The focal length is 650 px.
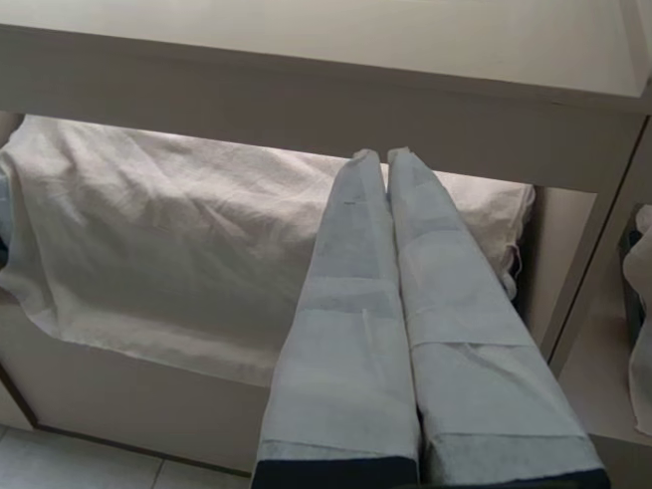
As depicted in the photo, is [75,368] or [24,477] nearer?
[75,368]

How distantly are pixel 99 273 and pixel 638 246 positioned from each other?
0.751 metres

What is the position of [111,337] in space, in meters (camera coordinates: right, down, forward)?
(-0.312, 0.133, 0.944)

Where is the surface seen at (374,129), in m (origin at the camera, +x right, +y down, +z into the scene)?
(0.040, -0.097, 0.545)

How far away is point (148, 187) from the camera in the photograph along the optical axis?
2.933ft

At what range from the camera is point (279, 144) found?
1.917ft

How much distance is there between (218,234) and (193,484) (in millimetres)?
568

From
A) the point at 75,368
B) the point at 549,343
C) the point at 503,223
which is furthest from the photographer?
the point at 75,368

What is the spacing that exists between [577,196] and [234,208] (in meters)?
0.438

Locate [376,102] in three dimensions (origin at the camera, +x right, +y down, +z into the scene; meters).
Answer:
(0.040, -0.117, 0.525)

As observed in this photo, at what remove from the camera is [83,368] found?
1026mm

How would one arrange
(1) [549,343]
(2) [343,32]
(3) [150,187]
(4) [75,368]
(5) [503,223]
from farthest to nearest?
1. (4) [75,368]
2. (3) [150,187]
3. (5) [503,223]
4. (1) [549,343]
5. (2) [343,32]

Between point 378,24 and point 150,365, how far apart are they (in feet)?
2.041

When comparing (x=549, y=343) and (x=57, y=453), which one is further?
(x=57, y=453)

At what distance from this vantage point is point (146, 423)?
1.118 meters

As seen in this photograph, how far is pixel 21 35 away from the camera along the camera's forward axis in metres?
0.562

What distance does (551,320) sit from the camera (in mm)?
694

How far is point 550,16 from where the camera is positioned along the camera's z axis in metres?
0.556

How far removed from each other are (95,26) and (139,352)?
1.700ft

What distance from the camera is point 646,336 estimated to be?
86.8cm

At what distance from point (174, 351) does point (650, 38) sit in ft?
2.336

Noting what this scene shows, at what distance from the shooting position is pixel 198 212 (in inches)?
34.46

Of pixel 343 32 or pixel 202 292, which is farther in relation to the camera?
pixel 202 292
